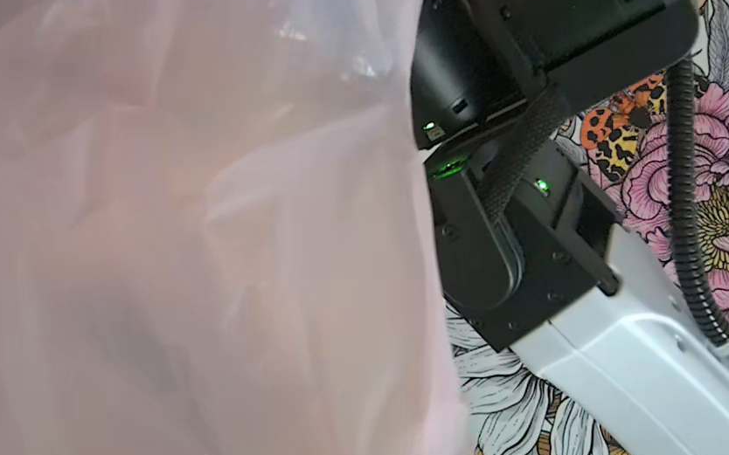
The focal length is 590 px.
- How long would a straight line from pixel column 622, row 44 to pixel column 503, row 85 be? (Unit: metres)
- Close to 0.04 m.
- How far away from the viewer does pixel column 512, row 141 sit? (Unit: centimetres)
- It's about 22 cm away.
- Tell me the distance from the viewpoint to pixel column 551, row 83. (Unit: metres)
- The camera is 0.21 m from pixel column 551, row 83.
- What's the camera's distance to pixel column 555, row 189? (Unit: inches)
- Looks like 9 in.
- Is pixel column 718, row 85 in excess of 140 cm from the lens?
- No.
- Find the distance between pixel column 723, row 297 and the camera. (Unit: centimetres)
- I'd say 69 cm.
